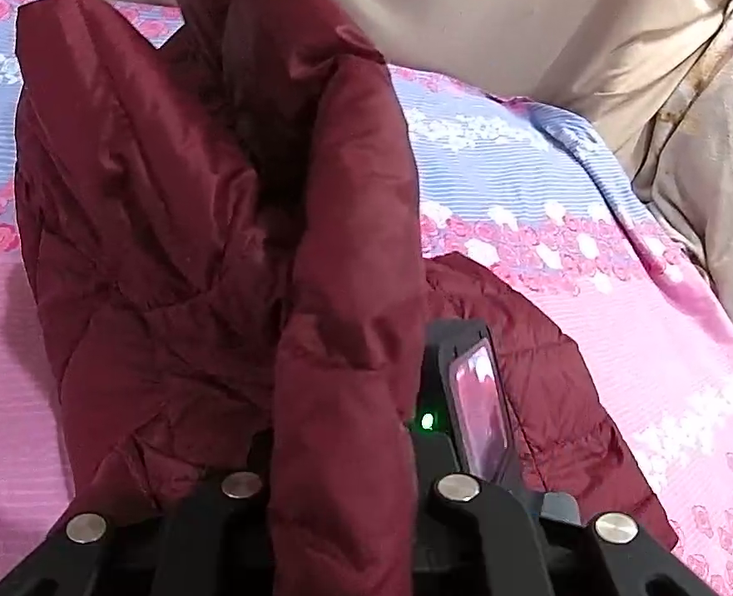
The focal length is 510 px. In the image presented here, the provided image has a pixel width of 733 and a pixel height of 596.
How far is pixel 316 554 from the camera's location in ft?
0.215

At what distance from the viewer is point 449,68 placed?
0.673 meters

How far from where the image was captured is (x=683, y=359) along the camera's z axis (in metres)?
0.533

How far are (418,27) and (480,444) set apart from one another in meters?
0.596

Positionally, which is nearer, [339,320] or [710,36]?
[339,320]

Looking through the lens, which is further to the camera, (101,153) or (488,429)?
(488,429)

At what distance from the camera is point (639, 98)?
676 mm

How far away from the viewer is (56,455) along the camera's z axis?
0.689ft

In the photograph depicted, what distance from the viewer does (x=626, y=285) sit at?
587 mm

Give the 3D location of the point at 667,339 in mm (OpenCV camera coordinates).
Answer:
(367, 56, 549)

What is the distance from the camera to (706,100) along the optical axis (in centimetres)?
63.6

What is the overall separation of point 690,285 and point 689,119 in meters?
0.271

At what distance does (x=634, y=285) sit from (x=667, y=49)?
395 mm

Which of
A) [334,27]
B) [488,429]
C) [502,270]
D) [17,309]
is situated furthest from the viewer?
[502,270]

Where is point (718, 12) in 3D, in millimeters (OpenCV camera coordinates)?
(603, -463, 614)

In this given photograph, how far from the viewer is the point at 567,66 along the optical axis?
0.684 m

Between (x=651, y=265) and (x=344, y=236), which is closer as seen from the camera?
(x=344, y=236)

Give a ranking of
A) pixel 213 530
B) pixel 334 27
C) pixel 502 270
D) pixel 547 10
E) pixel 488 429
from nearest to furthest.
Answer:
pixel 213 530 < pixel 334 27 < pixel 488 429 < pixel 502 270 < pixel 547 10

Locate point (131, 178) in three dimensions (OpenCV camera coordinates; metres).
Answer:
(-0.059, -0.029, 0.117)

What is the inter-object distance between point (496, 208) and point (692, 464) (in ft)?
1.144

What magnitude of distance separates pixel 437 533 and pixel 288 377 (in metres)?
0.035

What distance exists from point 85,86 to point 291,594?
127 mm

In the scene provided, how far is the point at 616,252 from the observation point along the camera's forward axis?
24.36 inches
